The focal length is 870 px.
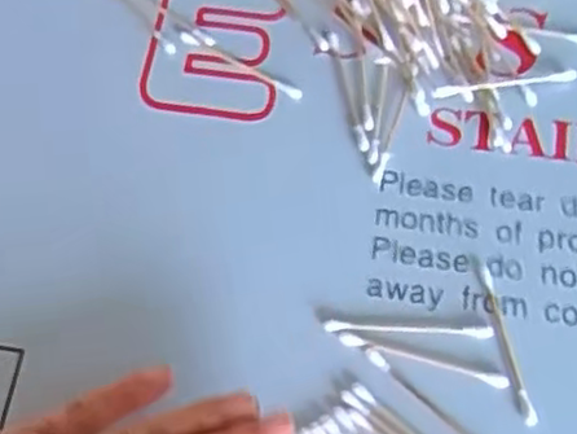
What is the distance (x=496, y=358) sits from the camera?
1.263ft

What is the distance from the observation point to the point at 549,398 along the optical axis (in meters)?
0.377

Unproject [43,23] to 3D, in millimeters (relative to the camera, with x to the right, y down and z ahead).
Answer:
(-136, -107, 484)

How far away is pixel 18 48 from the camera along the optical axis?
0.485 metres

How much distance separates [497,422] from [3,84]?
0.315 m

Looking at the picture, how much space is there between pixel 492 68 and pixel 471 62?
1.1 cm

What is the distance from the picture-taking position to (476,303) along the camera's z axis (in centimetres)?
40.0

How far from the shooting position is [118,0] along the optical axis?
48.0 centimetres

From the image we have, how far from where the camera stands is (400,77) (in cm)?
45.1

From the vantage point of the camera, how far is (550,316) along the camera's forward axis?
1.306 ft

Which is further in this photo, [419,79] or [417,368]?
[419,79]

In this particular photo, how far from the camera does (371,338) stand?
0.389 m

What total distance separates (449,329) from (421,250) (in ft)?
0.133

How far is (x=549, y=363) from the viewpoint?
38.6 centimetres

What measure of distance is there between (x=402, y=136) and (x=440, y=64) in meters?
0.047

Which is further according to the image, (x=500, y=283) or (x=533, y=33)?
(x=533, y=33)

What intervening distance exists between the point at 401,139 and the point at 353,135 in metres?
0.024

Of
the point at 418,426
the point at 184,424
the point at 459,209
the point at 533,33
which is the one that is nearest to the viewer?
the point at 184,424

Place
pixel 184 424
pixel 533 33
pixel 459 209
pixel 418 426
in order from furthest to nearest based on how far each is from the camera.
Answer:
pixel 533 33, pixel 459 209, pixel 418 426, pixel 184 424

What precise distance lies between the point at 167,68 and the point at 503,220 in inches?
7.34

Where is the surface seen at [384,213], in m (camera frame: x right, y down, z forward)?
(0.046, -0.002, 0.420)

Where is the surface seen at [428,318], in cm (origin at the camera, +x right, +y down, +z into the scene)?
(6.3, 4.5, 39.5)
